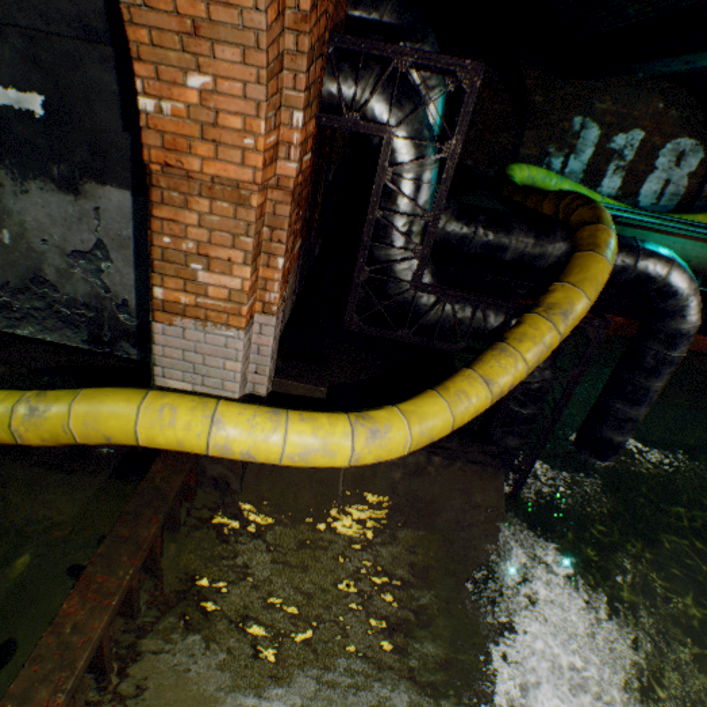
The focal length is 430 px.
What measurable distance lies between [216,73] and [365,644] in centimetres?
369

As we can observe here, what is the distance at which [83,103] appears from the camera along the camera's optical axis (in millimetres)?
2840

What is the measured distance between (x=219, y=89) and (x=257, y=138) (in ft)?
0.96

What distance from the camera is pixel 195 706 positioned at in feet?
8.55

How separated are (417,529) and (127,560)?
222cm

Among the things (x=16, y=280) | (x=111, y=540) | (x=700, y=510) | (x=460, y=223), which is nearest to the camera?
(x=111, y=540)

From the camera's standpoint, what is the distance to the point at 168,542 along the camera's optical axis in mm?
3223

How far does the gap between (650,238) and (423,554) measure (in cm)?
830

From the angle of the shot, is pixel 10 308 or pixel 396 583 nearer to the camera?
pixel 396 583

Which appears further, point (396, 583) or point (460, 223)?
point (460, 223)

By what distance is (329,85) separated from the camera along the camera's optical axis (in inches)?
146

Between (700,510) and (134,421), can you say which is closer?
(134,421)

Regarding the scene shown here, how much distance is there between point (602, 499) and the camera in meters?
12.1

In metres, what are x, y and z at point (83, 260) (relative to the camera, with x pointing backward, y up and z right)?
(-3.51, 0.80, -2.30)

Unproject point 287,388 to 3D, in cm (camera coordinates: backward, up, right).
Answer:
(-389, -30, -61)

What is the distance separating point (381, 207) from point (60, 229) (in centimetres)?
288

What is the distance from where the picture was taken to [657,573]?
10.7 metres

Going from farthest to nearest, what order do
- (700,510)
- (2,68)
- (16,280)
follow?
(700,510), (16,280), (2,68)

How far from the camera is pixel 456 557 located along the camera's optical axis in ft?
11.9

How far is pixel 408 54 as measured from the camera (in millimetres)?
3487

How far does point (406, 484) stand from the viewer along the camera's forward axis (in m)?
3.95

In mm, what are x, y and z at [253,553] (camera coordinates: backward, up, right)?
(-3301, -1474, -757)

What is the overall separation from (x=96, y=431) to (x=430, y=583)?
2.68 m
